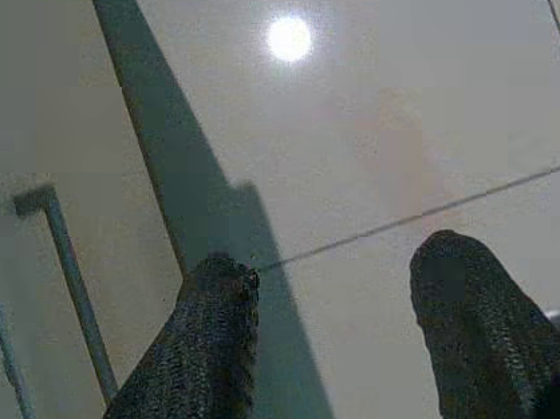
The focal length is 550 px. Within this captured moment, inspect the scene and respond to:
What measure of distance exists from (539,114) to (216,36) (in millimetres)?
407

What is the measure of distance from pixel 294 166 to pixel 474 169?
8.62 inches

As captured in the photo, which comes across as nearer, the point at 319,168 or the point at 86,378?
the point at 86,378

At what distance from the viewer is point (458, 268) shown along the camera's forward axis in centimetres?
8.2

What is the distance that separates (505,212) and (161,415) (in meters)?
0.63

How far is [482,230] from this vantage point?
2.090 feet

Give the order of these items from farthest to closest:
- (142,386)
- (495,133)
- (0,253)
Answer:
(495,133) → (0,253) → (142,386)

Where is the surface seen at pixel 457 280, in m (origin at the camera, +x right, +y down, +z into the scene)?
(0.027, 0.011, 0.081)

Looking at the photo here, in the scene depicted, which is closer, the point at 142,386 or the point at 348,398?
the point at 142,386

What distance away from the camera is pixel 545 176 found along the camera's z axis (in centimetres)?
61.9

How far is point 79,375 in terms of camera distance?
392mm

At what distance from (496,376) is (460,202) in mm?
607

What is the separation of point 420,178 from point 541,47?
20.1cm

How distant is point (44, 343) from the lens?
0.37 metres

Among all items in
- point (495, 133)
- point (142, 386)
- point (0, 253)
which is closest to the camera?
point (142, 386)

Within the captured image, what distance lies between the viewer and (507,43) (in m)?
0.63

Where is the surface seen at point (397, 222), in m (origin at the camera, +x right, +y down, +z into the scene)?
(0.143, 0.017, 0.663)

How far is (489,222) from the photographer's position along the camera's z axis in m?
0.64

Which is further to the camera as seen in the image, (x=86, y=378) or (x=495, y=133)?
(x=495, y=133)

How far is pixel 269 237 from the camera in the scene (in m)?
0.70

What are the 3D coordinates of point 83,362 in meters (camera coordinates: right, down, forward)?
(-0.143, 0.112, 0.399)

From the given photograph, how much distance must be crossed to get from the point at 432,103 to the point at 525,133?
0.11 meters

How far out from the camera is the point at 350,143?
2.219ft
